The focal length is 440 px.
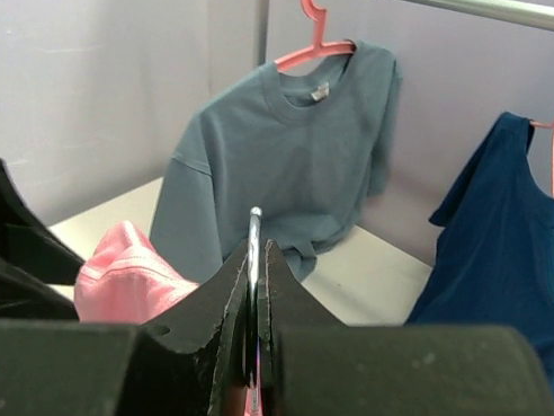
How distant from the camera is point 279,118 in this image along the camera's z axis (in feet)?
2.002

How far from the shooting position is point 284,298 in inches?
3.63

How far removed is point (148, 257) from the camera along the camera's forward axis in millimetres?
215

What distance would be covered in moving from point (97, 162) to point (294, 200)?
0.449 m

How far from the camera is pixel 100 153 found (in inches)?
36.73

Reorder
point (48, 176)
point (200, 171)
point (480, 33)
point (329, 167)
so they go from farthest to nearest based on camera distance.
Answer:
point (48, 176), point (329, 167), point (480, 33), point (200, 171)

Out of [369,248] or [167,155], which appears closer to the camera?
[369,248]

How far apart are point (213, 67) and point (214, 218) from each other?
0.579m

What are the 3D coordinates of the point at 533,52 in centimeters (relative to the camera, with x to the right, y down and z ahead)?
(36.1, -21.9, 61.1)

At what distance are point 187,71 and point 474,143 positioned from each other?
25.07 inches

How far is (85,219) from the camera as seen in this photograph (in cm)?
90.9

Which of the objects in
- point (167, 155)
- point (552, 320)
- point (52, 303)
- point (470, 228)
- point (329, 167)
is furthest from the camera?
point (167, 155)

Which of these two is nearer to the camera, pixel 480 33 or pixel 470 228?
pixel 470 228

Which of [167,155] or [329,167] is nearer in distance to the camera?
[329,167]

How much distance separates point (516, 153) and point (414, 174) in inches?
12.22

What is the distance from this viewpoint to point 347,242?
90.1cm

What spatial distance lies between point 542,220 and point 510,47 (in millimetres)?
350

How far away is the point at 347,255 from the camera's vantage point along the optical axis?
2.863 feet

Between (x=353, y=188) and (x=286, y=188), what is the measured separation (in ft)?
0.493

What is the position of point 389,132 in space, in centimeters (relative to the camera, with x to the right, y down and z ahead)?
(20.6, -13.9, 80.9)

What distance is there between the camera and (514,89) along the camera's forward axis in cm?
64.6

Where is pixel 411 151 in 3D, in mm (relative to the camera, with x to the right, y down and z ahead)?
(247, -103, 807)

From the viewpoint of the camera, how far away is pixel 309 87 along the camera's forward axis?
2.045 ft
